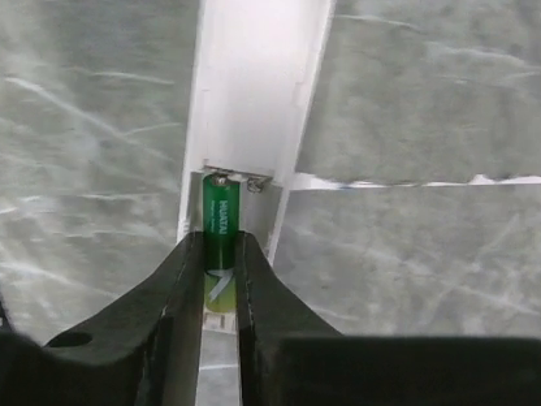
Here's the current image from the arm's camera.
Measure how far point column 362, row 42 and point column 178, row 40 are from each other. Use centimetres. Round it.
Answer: 5
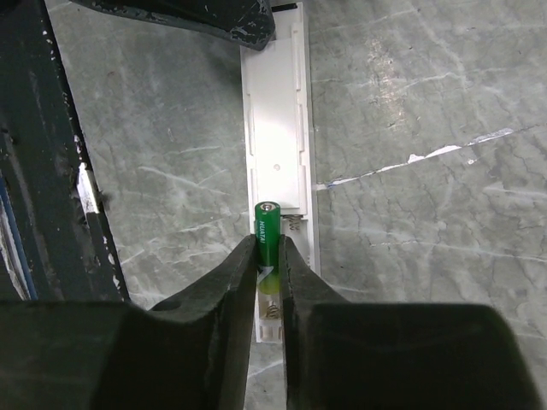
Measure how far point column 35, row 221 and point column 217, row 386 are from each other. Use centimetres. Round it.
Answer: 19
